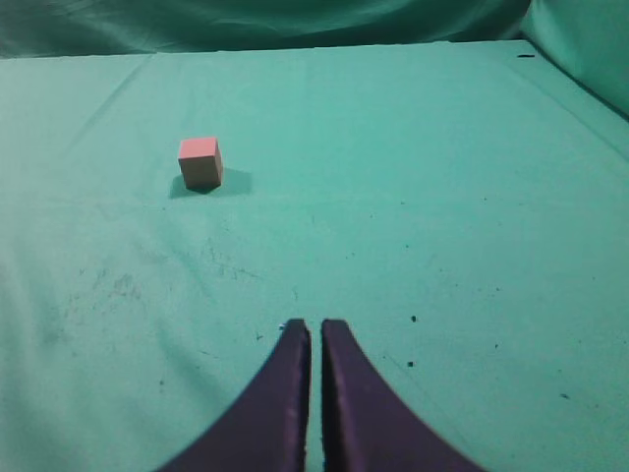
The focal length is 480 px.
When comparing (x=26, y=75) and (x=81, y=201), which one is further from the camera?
(x=26, y=75)

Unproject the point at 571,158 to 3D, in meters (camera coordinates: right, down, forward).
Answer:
(0.213, -0.050, 0.406)

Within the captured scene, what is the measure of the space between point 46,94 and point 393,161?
449mm

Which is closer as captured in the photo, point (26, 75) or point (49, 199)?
point (49, 199)

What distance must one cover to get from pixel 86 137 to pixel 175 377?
0.33m

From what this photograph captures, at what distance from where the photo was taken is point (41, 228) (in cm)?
38.1

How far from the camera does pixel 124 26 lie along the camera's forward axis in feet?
2.30

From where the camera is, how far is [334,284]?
1.020ft

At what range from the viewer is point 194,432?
238mm

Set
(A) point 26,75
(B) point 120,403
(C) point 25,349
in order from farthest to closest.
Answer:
1. (A) point 26,75
2. (C) point 25,349
3. (B) point 120,403

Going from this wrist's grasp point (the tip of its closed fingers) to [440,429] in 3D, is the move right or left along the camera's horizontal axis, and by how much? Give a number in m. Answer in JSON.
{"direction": "right", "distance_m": 0.060}

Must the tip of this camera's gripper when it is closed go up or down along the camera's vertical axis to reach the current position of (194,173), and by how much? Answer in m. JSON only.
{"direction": "up", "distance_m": 0.063}

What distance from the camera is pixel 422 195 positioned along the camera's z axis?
38.0 cm

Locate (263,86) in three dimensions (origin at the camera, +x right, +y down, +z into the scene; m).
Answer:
(-0.063, -0.157, 0.572)

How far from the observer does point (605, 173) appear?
0.39m

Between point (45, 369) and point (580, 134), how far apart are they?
0.45m

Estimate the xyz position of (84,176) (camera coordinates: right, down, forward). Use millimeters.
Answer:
(-211, -38, 441)

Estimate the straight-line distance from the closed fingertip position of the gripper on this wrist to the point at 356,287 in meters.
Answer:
0.19

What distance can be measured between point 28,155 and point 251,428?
49.9cm

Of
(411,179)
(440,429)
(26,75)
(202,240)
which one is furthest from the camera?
(26,75)

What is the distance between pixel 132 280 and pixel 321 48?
0.45 metres

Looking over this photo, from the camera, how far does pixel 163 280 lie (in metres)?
0.33

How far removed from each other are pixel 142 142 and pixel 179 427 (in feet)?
1.05

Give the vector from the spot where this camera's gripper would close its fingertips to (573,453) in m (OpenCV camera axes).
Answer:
(0.117, 0.081, 0.097)

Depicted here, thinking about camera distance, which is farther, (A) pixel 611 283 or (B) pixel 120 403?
(A) pixel 611 283

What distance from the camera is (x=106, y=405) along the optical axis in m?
0.25

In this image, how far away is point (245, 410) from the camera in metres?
0.08
